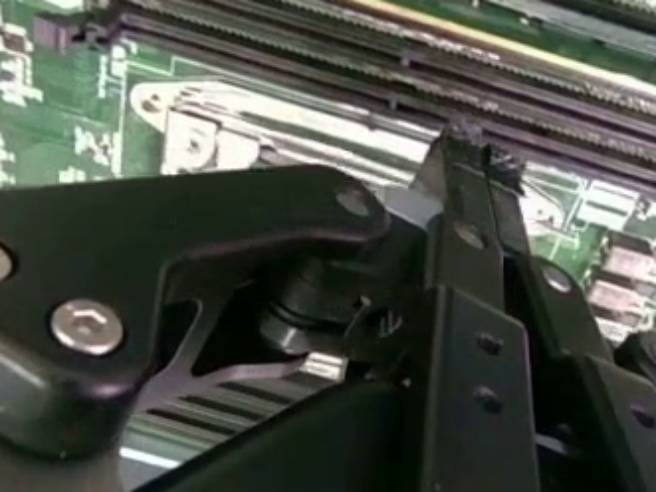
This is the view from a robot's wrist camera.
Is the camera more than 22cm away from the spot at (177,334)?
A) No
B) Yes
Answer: A)
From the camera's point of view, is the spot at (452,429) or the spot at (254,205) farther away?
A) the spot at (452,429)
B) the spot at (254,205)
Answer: B)
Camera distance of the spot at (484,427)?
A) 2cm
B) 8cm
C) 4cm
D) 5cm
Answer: B)
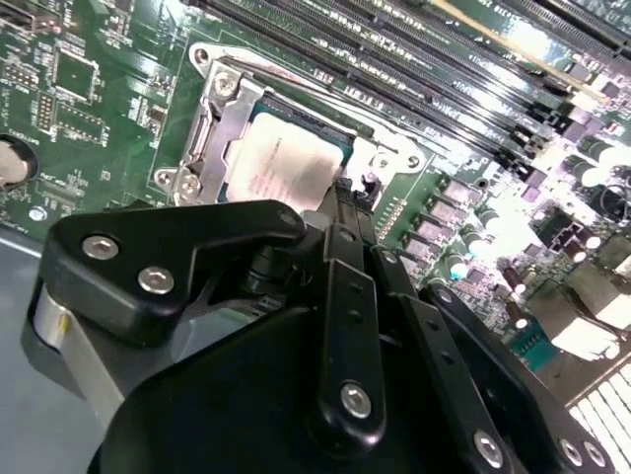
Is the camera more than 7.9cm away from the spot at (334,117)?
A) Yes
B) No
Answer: A)
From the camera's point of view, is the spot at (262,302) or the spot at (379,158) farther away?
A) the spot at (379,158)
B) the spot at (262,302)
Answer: A)
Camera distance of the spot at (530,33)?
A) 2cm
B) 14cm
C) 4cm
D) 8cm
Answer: B)
